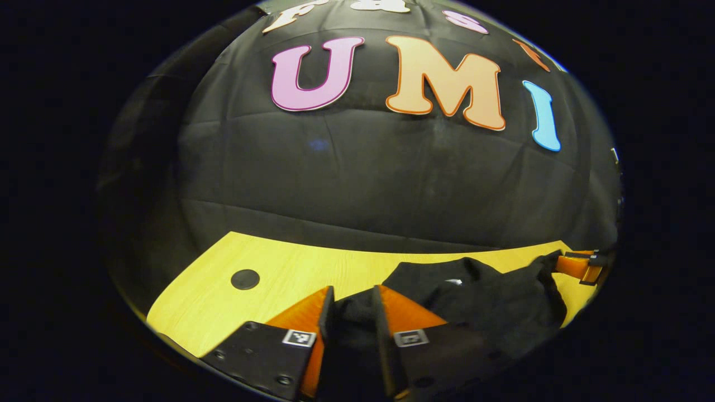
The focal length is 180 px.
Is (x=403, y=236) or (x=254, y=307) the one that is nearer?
(x=254, y=307)

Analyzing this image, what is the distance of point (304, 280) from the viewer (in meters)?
0.245

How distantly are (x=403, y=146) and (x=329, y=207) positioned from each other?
26.0 cm

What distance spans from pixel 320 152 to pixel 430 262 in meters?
0.384

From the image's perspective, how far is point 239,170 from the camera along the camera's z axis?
44.9 cm

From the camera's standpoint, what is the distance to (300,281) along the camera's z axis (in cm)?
24.2

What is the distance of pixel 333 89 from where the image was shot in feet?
1.190

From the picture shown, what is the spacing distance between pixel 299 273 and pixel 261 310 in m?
0.103

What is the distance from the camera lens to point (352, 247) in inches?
19.75

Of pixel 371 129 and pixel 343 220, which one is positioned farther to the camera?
pixel 343 220

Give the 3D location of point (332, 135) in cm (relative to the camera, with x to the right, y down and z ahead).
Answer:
(-6.2, -18.9, 40.4)

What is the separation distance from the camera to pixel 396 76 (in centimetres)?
32.6

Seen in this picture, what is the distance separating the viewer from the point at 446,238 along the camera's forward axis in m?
0.447

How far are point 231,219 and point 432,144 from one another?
67.1 centimetres

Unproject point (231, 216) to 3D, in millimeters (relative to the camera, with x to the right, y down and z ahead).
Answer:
(-433, 53, 497)

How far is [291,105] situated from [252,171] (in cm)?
24.2

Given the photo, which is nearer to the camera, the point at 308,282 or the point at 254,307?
the point at 254,307

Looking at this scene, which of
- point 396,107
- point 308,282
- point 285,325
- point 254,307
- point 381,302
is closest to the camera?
point 285,325

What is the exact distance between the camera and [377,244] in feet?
1.610

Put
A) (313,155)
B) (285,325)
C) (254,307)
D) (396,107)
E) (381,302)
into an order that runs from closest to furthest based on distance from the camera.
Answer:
(285,325) < (381,302) < (254,307) < (396,107) < (313,155)

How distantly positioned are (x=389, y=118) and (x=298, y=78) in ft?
0.983

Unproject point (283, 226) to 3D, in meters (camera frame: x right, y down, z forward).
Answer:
(-0.224, 0.083, 0.500)

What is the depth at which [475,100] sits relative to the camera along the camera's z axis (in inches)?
11.86
